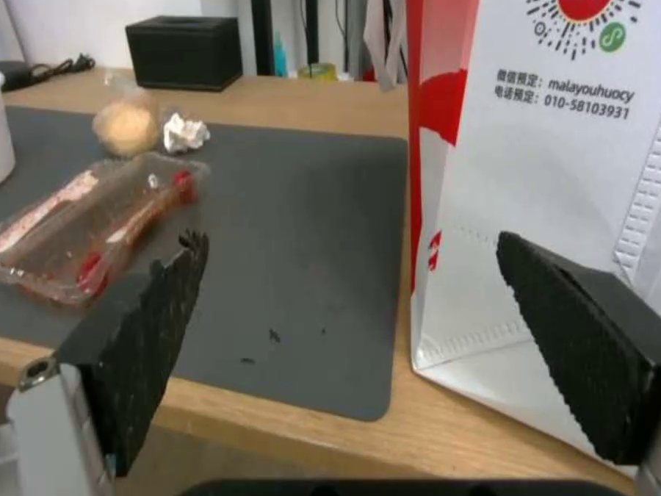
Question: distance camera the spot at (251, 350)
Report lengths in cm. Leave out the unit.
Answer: 28.9

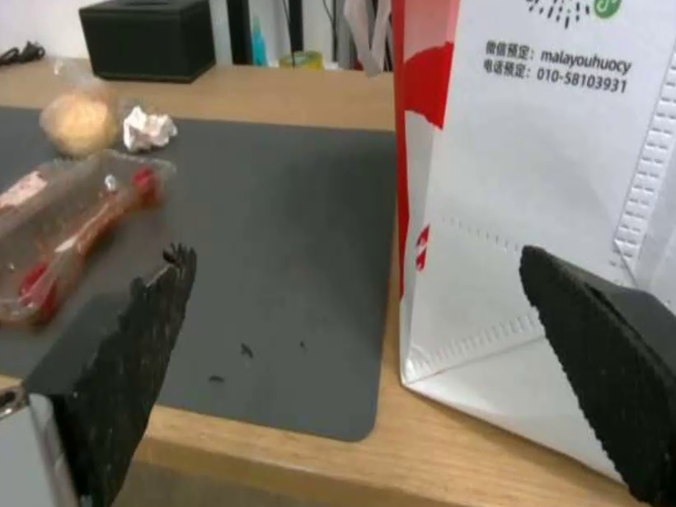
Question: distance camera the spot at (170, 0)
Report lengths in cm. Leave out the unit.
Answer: 76.0

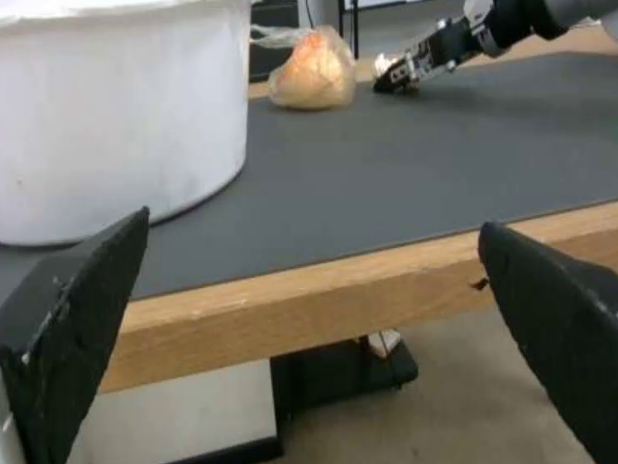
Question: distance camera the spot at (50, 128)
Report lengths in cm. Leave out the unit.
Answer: 18.4

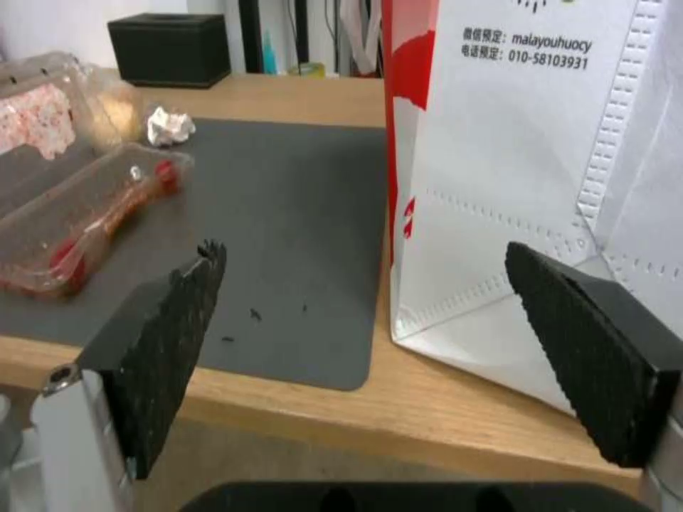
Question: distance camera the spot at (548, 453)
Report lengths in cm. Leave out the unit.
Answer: 21.0

